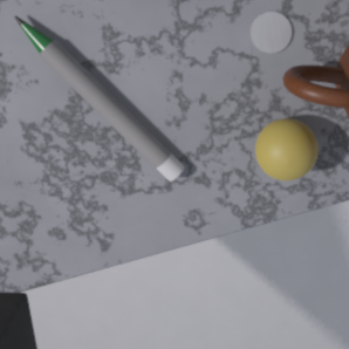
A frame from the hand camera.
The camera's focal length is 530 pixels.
**Question:** Can you tell how far the coin at pixel (x=271, y=31) is from the camera?
**Answer:** roughly 32 centimetres

**Question:** distance camera the marker at pixel (x=103, y=102)
**Answer:** roughly 34 centimetres

**Question:** Need the farther of the surface at (x=87, y=108) and the ball at pixel (x=286, y=149) from the camera.
**Answer:** the surface at (x=87, y=108)

**Question:** How far is the surface at (x=136, y=214) from me, looking through this camera?
**Answer:** roughly 39 centimetres

**Question:** Is the gap between the camera and the surface at (x=306, y=191) smaller than 20 centimetres? Reply YES or NO.
**Answer:** NO

**Question:** What's the camera's distance to the surface at (x=188, y=129)?
**Answer:** roughly 35 centimetres

**Question:** depth from camera for the surface at (x=142, y=26)
**Answer:** roughly 33 centimetres

**Question:** I'm trying to tell which is farther from the camera, the surface at (x=77, y=209) or the surface at (x=253, y=246).
**Answer:** the surface at (x=253, y=246)

